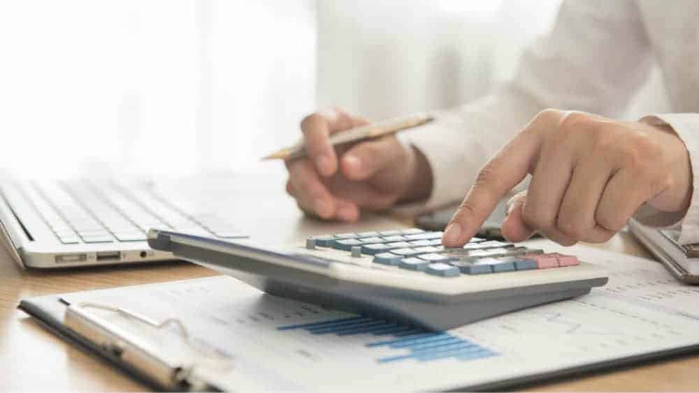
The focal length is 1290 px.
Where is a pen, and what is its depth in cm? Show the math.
Pixel: (357, 134)
Edges: (263, 159), (430, 116)
Span in pixels = √((430 − 263)² + (159 − 116)²) = 172 px
Actual span ≈ 10.2 cm
Depth = focal length × actual span ÷ span in pixels = 1290 × 10.2 ÷ 172 = 76.5 cm
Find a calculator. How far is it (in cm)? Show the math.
Pixel: (396, 273)
Edges: (148, 242), (602, 284)
Span in pixels = √((602 − 148)² + (284 − 242)²) = 456 px
Actual span ≈ 17.5 cm
Depth = focal length × actual span ÷ span in pixels = 1290 × 17.5 ÷ 456 = 49.5 cm
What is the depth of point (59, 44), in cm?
106.8
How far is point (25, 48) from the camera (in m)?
1.054
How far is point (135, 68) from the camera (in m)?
1.097
